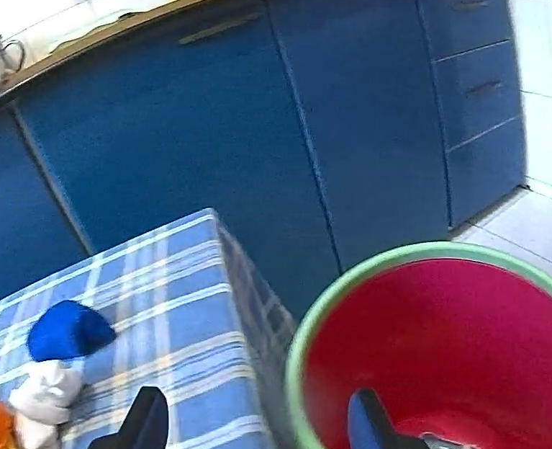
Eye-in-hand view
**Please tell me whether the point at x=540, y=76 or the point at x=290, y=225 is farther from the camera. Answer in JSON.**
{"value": "point at x=540, y=76"}

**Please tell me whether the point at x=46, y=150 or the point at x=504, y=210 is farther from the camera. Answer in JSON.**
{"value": "point at x=504, y=210"}

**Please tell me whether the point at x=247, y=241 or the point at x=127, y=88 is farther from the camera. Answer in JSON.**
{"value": "point at x=247, y=241"}

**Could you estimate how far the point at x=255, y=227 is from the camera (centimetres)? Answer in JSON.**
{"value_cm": 88.6}

